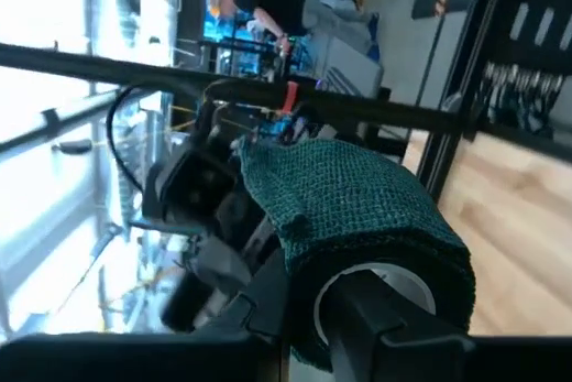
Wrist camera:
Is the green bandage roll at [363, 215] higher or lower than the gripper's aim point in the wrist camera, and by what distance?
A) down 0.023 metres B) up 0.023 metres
B
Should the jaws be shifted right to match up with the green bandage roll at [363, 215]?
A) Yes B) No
A
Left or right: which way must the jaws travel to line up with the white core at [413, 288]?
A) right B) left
A
